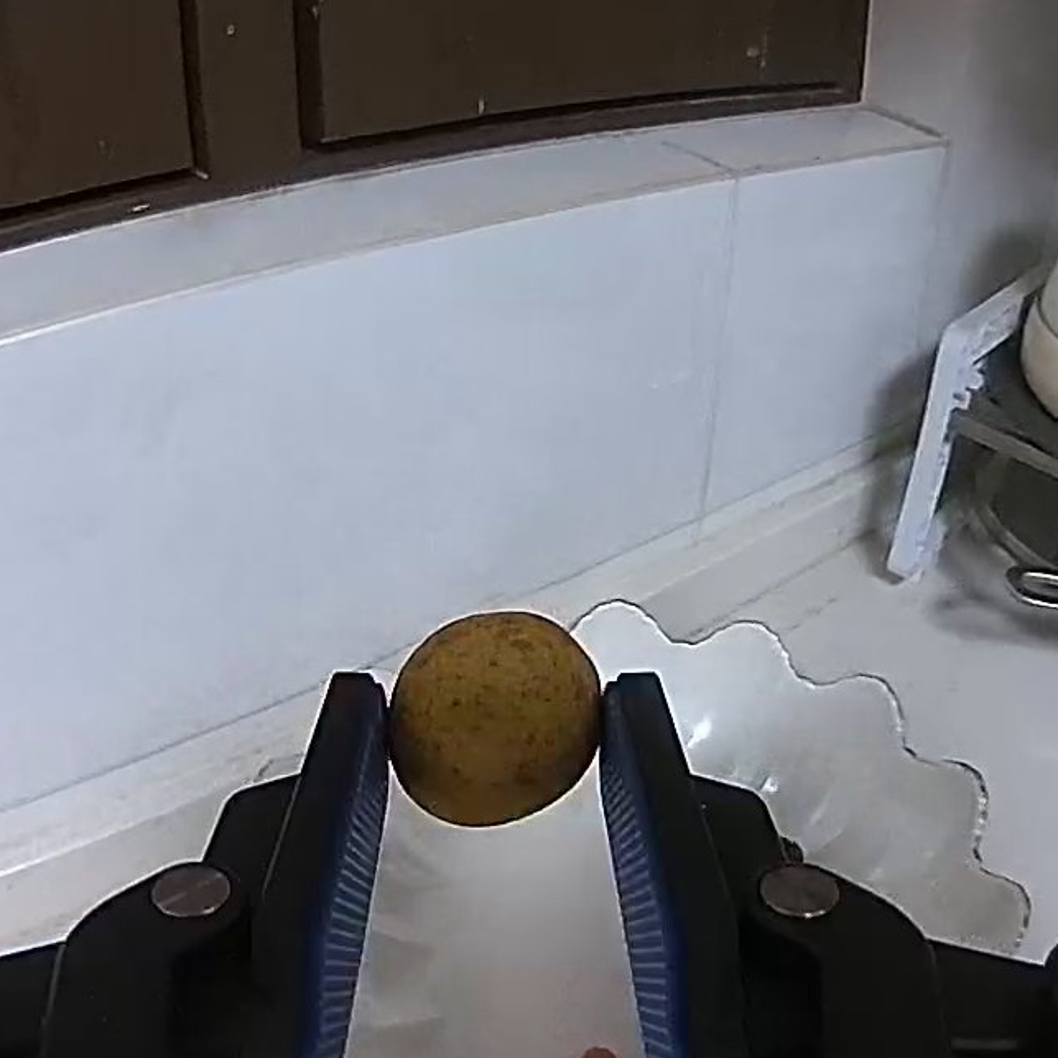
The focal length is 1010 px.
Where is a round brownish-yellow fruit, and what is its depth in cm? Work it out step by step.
Location: (496, 718)
Endpoints: (496, 612), (496, 825)
Apparent size = 825 - 612 = 213 px
Real size ~ 2.6 cm
Distance = focal length * real size / apparent size = 1010 * 2.6 / 213 = 12.3 cm
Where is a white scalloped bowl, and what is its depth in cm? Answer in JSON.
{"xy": [899, 858], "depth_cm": 35.7}
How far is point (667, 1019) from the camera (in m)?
0.070
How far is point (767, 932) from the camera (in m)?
0.074
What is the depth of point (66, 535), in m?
0.318
